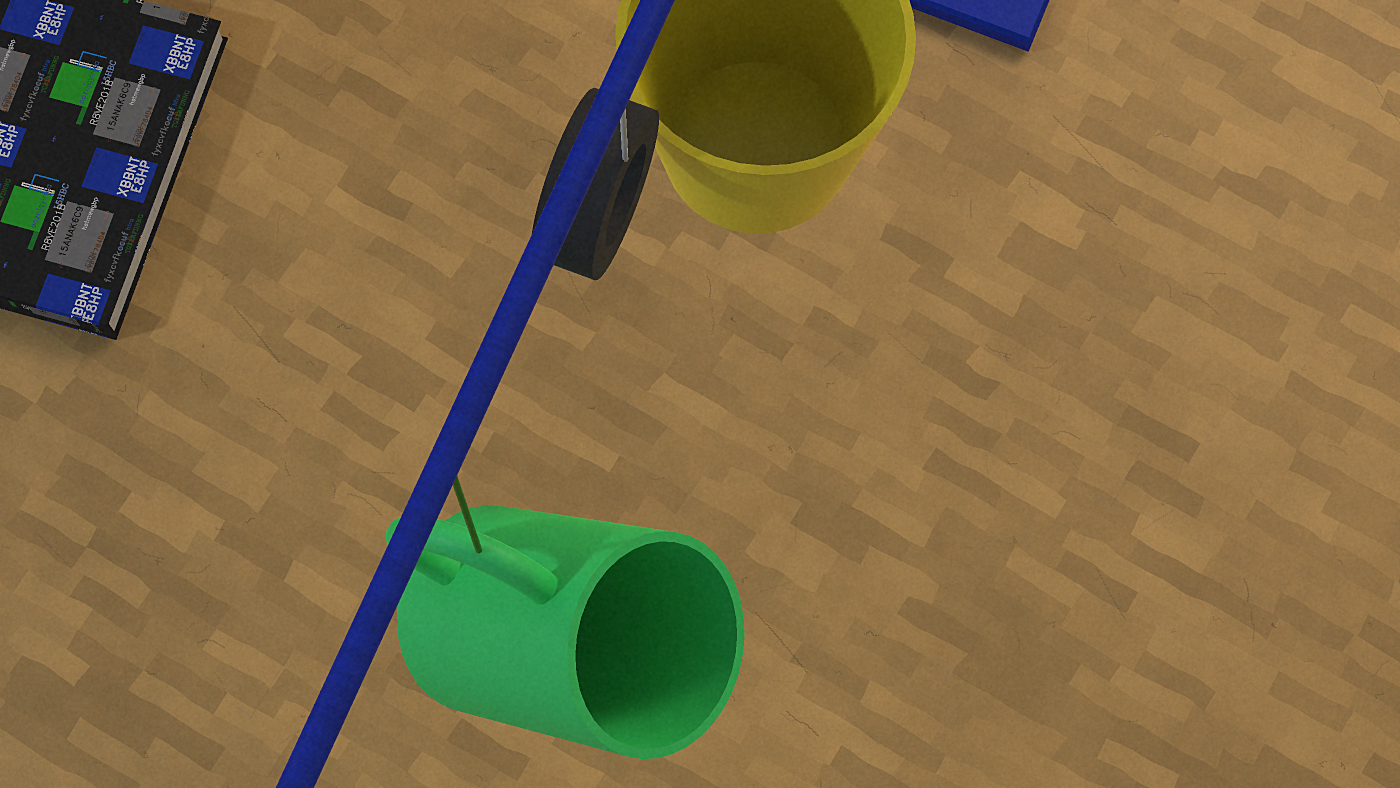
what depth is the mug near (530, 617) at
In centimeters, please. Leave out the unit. 70.0
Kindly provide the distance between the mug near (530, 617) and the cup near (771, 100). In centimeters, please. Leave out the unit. 20.9
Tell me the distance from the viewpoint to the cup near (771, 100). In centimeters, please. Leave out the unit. 80.6
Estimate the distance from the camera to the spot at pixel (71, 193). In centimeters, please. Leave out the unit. 108.1
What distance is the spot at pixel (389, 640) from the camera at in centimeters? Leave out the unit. 104.1
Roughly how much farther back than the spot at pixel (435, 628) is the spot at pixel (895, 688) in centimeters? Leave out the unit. 30.0
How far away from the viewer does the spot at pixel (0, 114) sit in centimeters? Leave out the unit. 109.2
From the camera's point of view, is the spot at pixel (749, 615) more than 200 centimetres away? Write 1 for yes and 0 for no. 0
